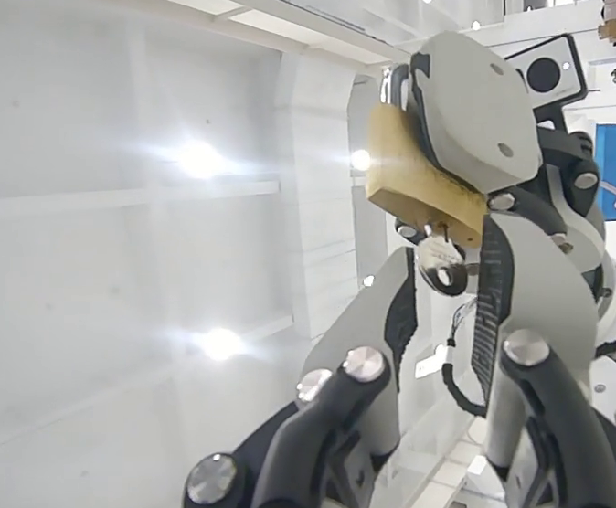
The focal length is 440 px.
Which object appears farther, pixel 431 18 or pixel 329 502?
pixel 431 18

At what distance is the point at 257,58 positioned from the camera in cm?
403.8

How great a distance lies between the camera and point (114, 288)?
333.9cm

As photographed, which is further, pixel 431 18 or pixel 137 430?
pixel 431 18

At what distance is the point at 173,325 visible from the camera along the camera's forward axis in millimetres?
3641

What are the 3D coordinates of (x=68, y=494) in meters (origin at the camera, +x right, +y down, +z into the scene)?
(-1.523, 1.533, 3.110)

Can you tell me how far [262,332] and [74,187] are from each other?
1960 millimetres

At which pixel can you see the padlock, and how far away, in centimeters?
(417, 172), 14.7 centimeters

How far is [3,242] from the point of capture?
2.799 meters

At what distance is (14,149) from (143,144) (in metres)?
0.779

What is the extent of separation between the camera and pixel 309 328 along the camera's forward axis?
174.99 inches

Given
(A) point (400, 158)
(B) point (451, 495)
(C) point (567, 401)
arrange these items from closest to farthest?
(C) point (567, 401), (A) point (400, 158), (B) point (451, 495)

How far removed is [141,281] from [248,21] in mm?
2099

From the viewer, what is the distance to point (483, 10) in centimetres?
642.5

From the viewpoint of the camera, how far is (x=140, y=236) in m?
3.418

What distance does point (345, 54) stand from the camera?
163.92 inches

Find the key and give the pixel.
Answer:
[441, 264]

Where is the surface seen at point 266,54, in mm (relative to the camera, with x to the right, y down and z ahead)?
(-356, -1799, 4036)

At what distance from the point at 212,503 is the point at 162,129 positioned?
367.5 centimetres
